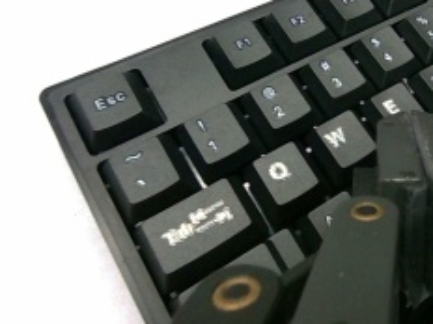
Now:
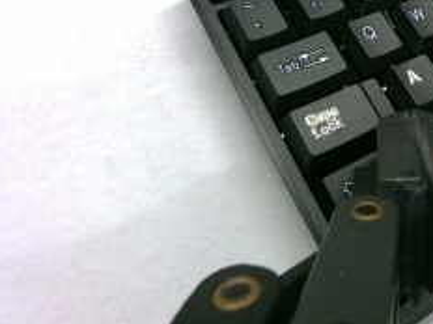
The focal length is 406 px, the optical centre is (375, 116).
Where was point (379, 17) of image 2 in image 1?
[291, 150]
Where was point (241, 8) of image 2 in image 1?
[123, 162]
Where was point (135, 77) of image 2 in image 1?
[6, 245]
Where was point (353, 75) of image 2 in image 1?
[262, 226]
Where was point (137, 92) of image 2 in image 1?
[8, 265]
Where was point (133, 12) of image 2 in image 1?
[10, 158]
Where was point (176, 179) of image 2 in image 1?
out of view
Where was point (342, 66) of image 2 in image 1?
[245, 222]
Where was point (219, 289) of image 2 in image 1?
on the gripper
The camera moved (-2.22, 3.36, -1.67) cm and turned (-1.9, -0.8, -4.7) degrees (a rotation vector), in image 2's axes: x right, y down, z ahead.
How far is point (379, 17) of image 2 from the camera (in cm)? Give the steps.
Match in image 1: (291, 150)
Lens distortion: small
Without the rotation = (291, 150) rotated by (1.9, 0.8, 4.7) degrees = (295, 130)
Disparity in y = 130 - 17 = 113 px
Pixels from centre = 130 - 116 = 14 px
Depth = (focal length * move down - pixels from centre * move ahead) / disparity = (406 * 3.36 - 14 * (-1.67)) / 113 = (1364.16 - (-23.38)) / 113 = 1387.54 / 113 = 12.3 cm
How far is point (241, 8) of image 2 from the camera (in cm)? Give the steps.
Match in image 1: (123, 162)
Lens distortion: small
Without the rotation = (123, 162) rotated by (1.9, 0.8, 4.7) degrees = (129, 128)
Disparity in y = 128 - 8 = 120 px
Pixels from centre = 128 - 116 = 12 px
Depth = (focal length * move down - pixels from centre * move ahead) / disparity = (406 * 3.36 - 12 * (-1.67)) / 120 = (1364.16 - (-20.04)) / 120 = 1384.2 / 120 = 11.5 cm
